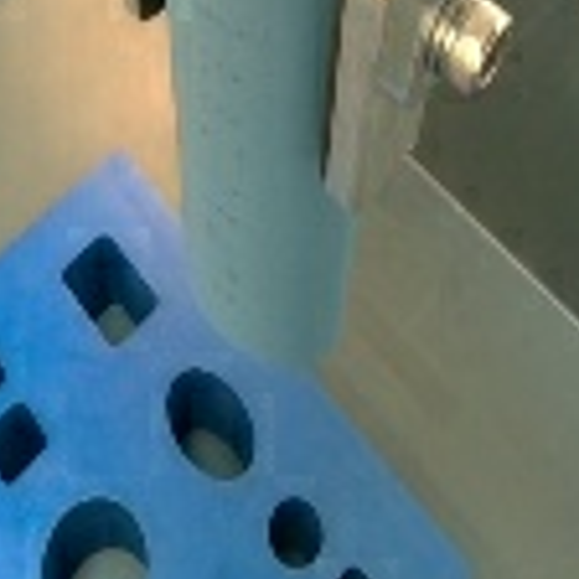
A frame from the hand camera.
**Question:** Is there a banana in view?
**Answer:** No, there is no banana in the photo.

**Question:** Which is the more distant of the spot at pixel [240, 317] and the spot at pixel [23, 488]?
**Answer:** The spot at pixel [23, 488] is further away.

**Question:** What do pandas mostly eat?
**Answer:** Bamboo

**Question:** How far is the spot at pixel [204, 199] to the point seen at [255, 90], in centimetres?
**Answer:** I get 2.9 centimeters.

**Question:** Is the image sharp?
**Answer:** No, it looks soft and blurry, with little fine detail.

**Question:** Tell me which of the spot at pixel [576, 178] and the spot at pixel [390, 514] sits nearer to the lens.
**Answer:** The spot at pixel [390, 514], it seems.

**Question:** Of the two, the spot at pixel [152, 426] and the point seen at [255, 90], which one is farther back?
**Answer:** The spot at pixel [152, 426] is the more distant one.

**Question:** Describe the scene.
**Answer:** A blue piece with round and angular holes fills the lower left, over a tan surface. A rounded teal part comes down from the top to its edge, next to a grey metal bracket with a shiny bolt. A flat greyish panel with a darker area beyond it is on the right.

